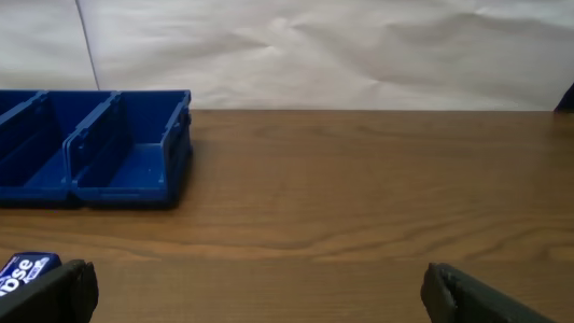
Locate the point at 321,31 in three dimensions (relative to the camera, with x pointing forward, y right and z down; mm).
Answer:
(550, 53, -202)

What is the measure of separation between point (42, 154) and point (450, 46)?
61.6cm

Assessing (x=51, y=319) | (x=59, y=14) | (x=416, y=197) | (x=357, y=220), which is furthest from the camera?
(x=59, y=14)

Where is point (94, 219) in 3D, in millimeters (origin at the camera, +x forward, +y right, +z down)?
(346, -196, 59)

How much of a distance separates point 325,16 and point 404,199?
0.304 meters

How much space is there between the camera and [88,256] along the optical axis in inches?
11.98

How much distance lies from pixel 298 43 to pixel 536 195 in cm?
37.6

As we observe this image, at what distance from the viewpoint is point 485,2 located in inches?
21.42

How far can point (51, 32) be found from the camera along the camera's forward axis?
20.95 inches

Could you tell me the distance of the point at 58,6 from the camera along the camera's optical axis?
51.2 centimetres

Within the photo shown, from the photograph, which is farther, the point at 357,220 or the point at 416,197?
the point at 416,197

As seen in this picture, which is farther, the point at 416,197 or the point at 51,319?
the point at 416,197

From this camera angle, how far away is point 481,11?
550 mm

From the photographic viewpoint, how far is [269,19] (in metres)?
0.536

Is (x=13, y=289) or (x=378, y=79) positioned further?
(x=378, y=79)

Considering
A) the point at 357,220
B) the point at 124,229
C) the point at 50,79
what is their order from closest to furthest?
1. the point at 124,229
2. the point at 357,220
3. the point at 50,79

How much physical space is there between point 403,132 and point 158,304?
1.382 ft

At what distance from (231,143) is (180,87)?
0.566ft

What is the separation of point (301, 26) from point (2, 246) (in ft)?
1.539

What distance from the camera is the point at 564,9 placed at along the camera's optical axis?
55.8 centimetres

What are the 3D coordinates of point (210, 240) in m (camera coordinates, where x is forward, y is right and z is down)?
(0.331, -0.073, 0.075)

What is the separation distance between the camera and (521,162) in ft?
1.609

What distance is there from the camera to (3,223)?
0.334 m
